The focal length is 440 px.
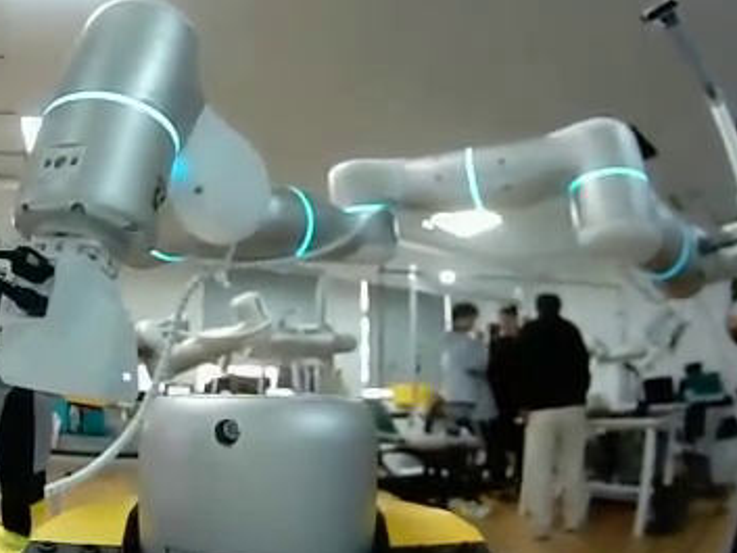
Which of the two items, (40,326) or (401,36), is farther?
(401,36)

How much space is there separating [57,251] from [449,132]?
3.037 m

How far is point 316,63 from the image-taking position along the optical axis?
7.394 feet

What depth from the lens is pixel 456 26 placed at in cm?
199.0

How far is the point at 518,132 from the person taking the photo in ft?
9.601

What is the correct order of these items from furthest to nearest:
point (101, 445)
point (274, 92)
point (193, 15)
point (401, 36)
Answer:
1. point (274, 92)
2. point (401, 36)
3. point (193, 15)
4. point (101, 445)

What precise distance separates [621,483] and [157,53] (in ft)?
12.524

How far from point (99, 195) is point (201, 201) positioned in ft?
0.372

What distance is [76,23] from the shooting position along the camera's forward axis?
157.7cm

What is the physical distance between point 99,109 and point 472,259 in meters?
5.203

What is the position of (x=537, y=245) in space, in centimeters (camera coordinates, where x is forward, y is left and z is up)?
(462.9, -187.7, 36.3)

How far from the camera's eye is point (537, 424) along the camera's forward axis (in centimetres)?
268.1

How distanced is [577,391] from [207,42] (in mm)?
2970

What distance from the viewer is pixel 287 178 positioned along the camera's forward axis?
11.568 ft

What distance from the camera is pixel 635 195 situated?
50.6cm

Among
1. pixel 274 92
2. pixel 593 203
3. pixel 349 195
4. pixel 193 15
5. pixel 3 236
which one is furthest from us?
pixel 3 236

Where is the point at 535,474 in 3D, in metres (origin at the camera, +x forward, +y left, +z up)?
(2.613, -1.183, -1.264)

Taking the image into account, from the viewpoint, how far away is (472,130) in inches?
115.24

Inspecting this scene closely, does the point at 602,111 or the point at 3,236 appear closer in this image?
the point at 602,111

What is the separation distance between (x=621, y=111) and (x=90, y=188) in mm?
3223

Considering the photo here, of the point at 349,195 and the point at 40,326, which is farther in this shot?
the point at 349,195

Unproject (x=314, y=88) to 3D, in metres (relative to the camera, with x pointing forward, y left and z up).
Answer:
(2.462, 0.275, 1.122)

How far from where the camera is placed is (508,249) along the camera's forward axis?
482.5 centimetres
